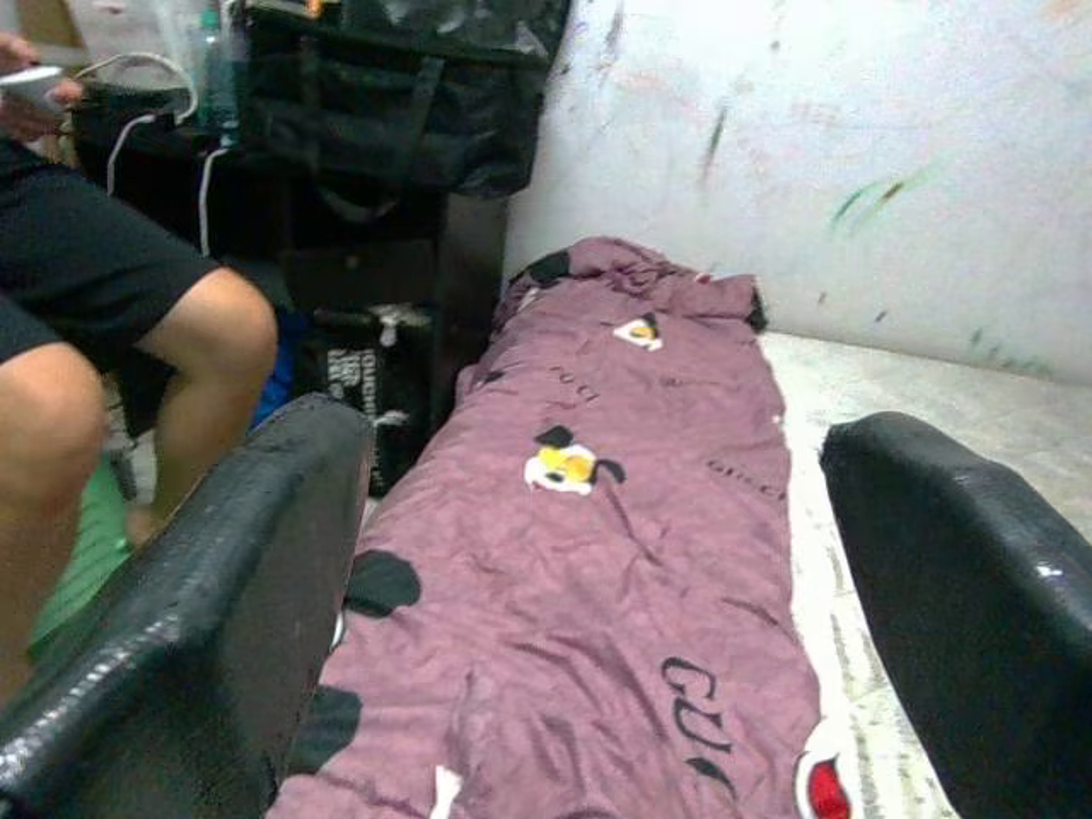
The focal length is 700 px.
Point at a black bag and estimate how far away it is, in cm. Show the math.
Location: (418, 94)
Edges: (241, 98), (541, 98)
Apparent size = 541 - 241 = 300 px
Actual size ≈ 48.0 cm
Depth = focal length · actual size / apparent size = 700 · 48.0 / 300 = 112.0 cm
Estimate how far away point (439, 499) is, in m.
0.74
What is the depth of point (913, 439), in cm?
8.7
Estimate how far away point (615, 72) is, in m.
1.35
